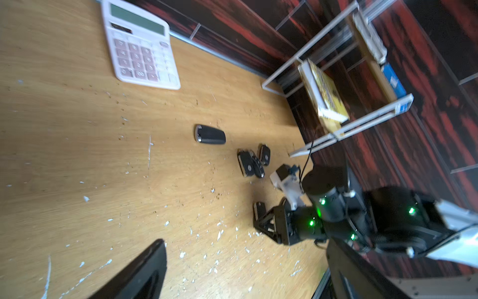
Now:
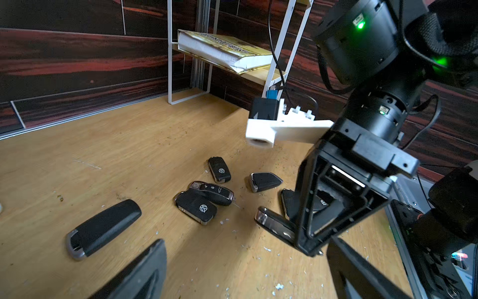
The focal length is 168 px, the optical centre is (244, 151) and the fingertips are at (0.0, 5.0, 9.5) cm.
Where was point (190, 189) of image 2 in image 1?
[247, 152]
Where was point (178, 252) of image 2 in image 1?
[229, 176]
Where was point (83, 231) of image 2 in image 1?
[203, 130]
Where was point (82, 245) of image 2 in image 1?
[201, 136]
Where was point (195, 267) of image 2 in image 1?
[231, 189]
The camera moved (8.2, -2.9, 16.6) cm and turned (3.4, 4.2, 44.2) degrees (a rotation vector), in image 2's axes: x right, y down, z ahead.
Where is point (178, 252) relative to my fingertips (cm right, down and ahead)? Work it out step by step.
Match in image 1: (229, 176)
Lens distortion: small
Corrected for the turn = (229, 176) rotated by (-3.4, -4.2, -44.2) degrees = (243, 193)
Disparity in x = 243 - 178 = 65 px
Pixels from centre = 243 - 244 = -1 px
Depth = (focal length · move right - pixels from centre · move ahead) / disparity = (168 · 8.2 - (-1) · 16.6) / 65 = (1377.6 - (-16.6)) / 65 = 1394.2 / 65 = 21.4 cm
Right of the camera ≈ -8.5 cm
Down from the camera ≈ 12.0 cm
Offset = (right, down, depth) - fingertips = (-8.5, 12.0, 21.4) - (0.0, 5.0, 9.5) = (-8.5, 7.0, 11.9) cm
Between the fingers? no
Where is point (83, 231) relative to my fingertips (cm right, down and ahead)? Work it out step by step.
Match in image 1: (203, 130)
Lens distortion: small
Corrected for the turn = (203, 130) rotated by (-3.4, -4.2, -44.2) degrees = (191, 179)
Disparity in x = 191 - 83 = 108 px
Pixels from centre = 191 - 244 = -53 px
Depth = (focal length · move right - pixels from centre · move ahead) / disparity = (168 · 8.2 - (-53) · 16.6) / 108 = (1377.6 - (-879.8)) / 108 = 2257.4 / 108 = 20.9 cm
Right of the camera ≈ -20.3 cm
Down from the camera ≈ 9.4 cm
Offset = (right, down, depth) - fingertips = (-20.3, 9.4, 20.9) - (0.0, 5.0, 9.5) = (-20.3, 4.4, 11.4) cm
Between the fingers? no
